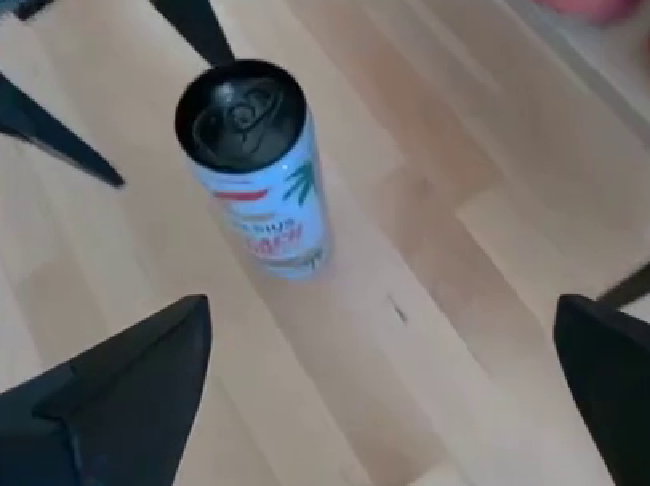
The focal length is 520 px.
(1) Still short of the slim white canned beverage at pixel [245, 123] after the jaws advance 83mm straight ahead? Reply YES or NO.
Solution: YES
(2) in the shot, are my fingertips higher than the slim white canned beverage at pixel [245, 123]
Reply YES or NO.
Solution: NO.
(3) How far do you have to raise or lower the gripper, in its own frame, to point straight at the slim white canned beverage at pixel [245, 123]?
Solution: Shift 21mm up.
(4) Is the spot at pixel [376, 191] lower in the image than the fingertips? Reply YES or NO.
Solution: NO.
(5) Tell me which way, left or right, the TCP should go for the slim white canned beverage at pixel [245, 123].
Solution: From what I can see, left.
